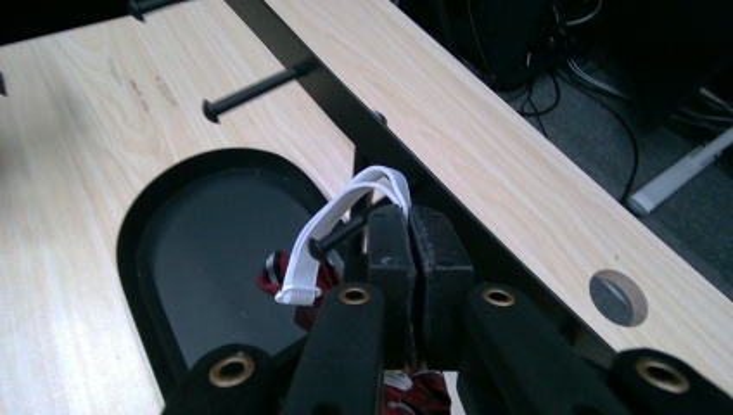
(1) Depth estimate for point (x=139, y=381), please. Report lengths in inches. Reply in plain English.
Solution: The z-distance from the camera to point (x=139, y=381) is 9.8 inches.
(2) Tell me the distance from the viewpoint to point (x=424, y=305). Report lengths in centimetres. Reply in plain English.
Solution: Point (x=424, y=305) lies at roughly 7.6 centimetres from the camera.
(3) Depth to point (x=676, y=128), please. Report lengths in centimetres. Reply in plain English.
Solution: Along the camera's viewing axis, point (x=676, y=128) is 140.2 centimetres out.
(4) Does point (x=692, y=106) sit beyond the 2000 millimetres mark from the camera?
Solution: No
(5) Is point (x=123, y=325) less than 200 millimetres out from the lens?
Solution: No
